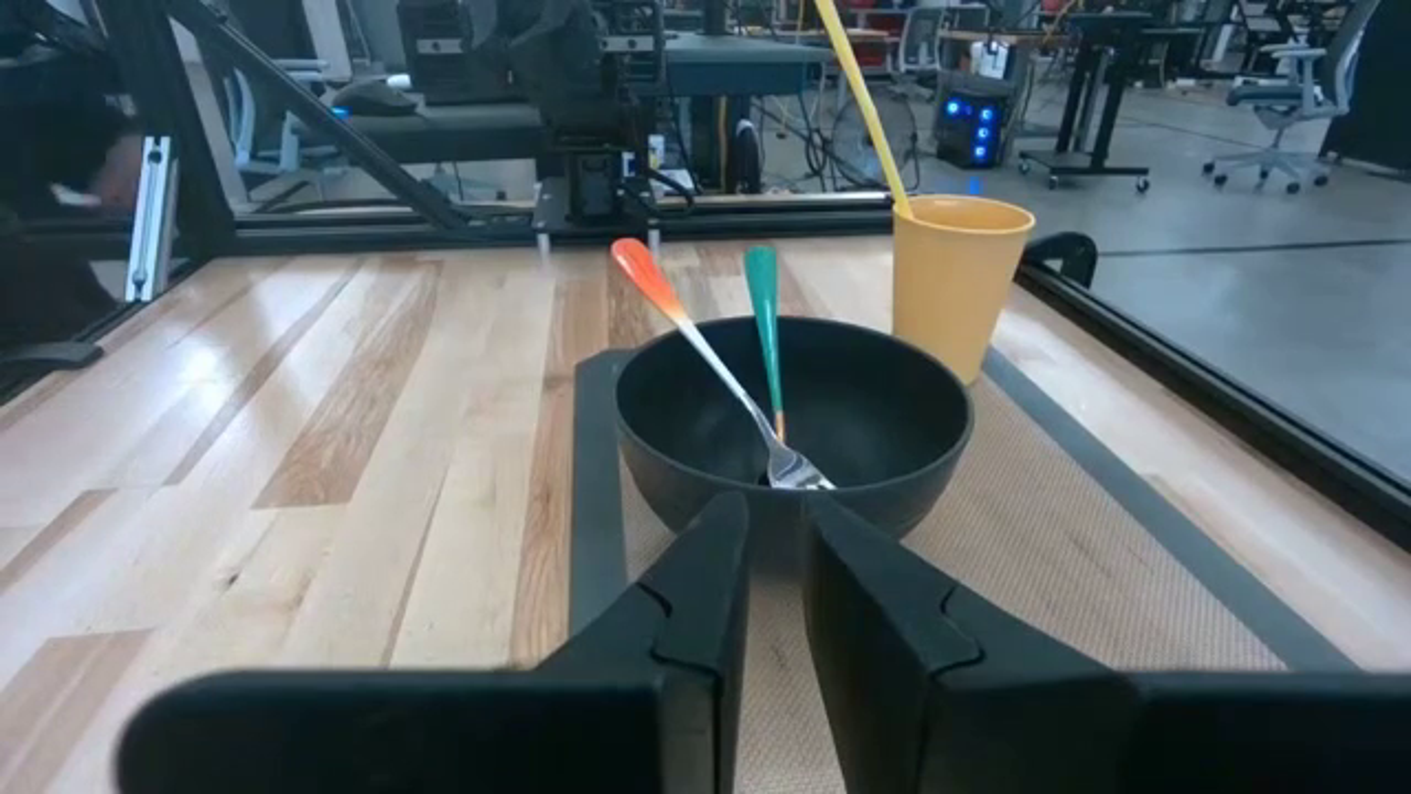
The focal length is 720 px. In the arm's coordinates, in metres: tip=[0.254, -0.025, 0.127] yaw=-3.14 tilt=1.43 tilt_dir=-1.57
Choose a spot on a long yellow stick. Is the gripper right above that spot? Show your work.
Long yellow stick: pixel (869, 117)
Spot straight below the gripper: below the picture
Offset right in the picture ≈ 0.077 m
Offset up in the picture ≈ 0.330 m
Picture right, in the arm's axes = (cos(yaw), sin(yaw)) = (cos(-3.14), sin(-3.14)) = (-1.000, -0.002)
Picture up, in the arm's axes = (-sin(yaw), cos(yaw)) = (0.002, -1.000)
Move = offset right * picture right + offset up * picture up = 0.077 * (-1.000, -0.002) + 0.330 * (0.002, -1.000) = (-0.076, -0.330) m
New position = tip + move = (0.254, -0.025) + (-0.076, -0.330) = (0.178, -0.355) m
Length of the move = sqrt((-0.076)^2 + (-0.330)^2) = 0.339 m
Lined up (within 0.02 m)? 0.339 >= 0.02, so no
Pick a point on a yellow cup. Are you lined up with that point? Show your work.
Yellow cup: pixel (962, 239)
Spot straight below the gripper: below the picture
Offset right in the picture ≈ 0.127 m
Offset up in the picture ≈ 0.297 m
Picture right, in the arm's axes = (cos(yaw), sin(yaw)) = (cos(-3.14), sin(-3.14)) = (-1.000, -0.002)
Picture up, in the arm's axes = (-sin(yaw), cos(yaw)) = (0.002, -1.000)
Move = offset right * picture right + offset up * picture up = 0.127 * (-1.000, -0.002) + 0.297 * (0.002, -1.000) = (-0.126, -0.297) m
New position = tip + move = (0.254, -0.025) + (-0.126, -0.297) = (0.128, -0.322) m
Length of the move = sqrt((-0.126)^2 + (-0.297)^2) = 0.323 m
Lined up (within 0.02 m)? 0.323 >= 0.02, so no
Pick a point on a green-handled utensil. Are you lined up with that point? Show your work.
Green-handled utensil: pixel (761, 267)
Spot straight below the gripper: below the picture
Offset right in the picture ≈ 0.016 m
Offset up in the picture ≈ 0.263 m
Picture right, in the arm's axes = (cos(yaw), sin(yaw)) = (cos(-3.14), sin(-3.14)) = (-1.000, -0.002)
Picture up, in the arm's axes = (-sin(yaw), cos(yaw)) = (0.002, -1.000)
Move = offset right * picture right + offset up * picture up = 0.016 * (-1.000, -0.002) + 0.263 * (0.002, -1.000) = (-0.015, -0.263) m
New position = tip + move = (0.254, -0.025) + (-0.015, -0.263) = (0.239, -0.288) m
Length of the move = sqrt((-0.015)^2 + (-0.263)^2) = 0.263 m
Lined up (within 0.02 m)? 0.263 >= 0.02, so no
